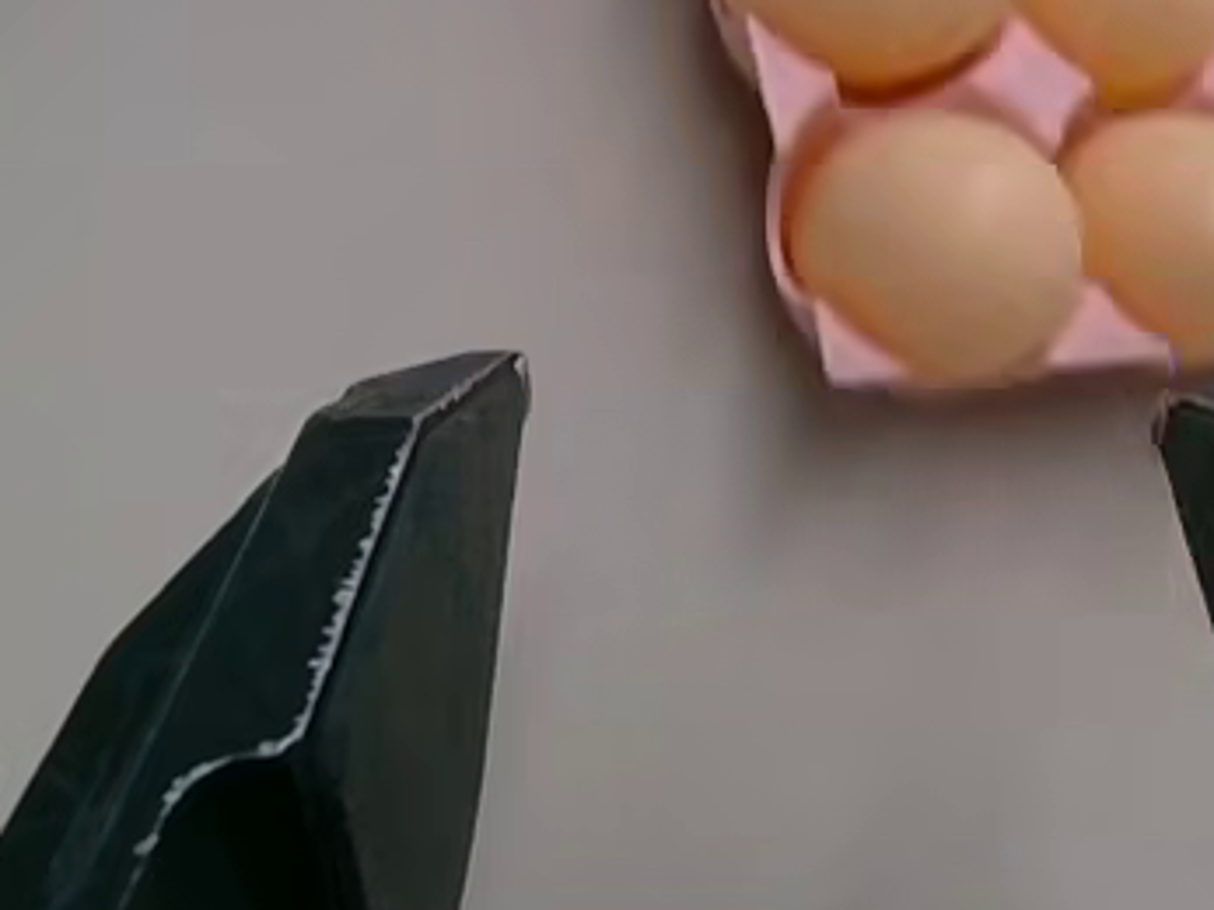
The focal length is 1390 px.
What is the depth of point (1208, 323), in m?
0.209
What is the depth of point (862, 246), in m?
0.193
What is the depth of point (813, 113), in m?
0.204
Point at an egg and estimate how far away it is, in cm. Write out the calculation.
Pixel: (935, 229)
Endpoints: (829, 149), (1059, 326)
Apparent size = sqrt((1059 - 829)**2 + (326 - 149)**2) = 290 px
True size ~ 4.2 cm
Distance = focal length * true size / apparent size = 1390 * 4.2 / 290 = 20.1 cm
